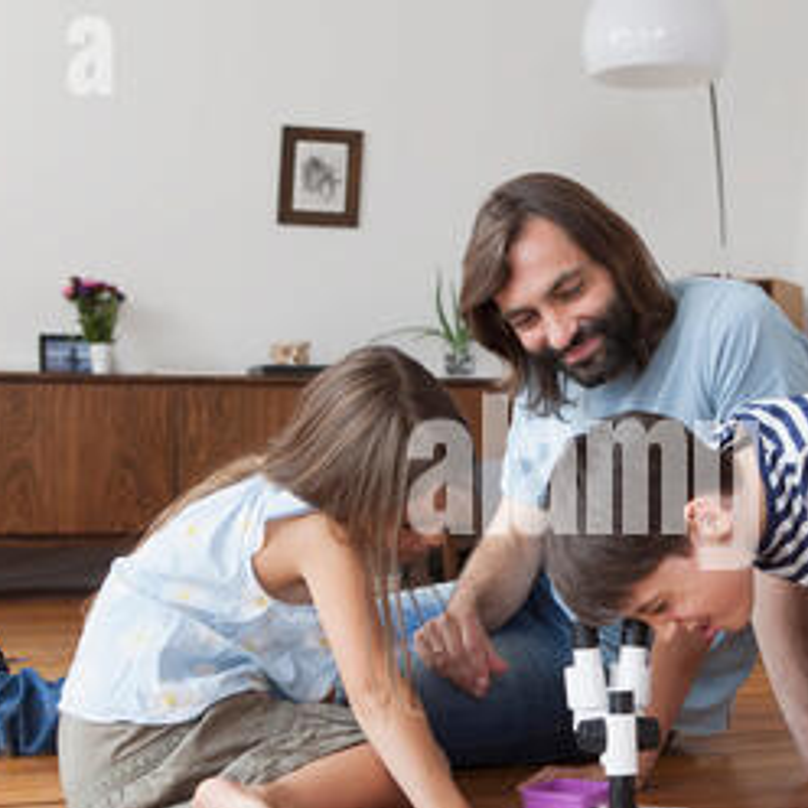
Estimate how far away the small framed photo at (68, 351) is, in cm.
464.8
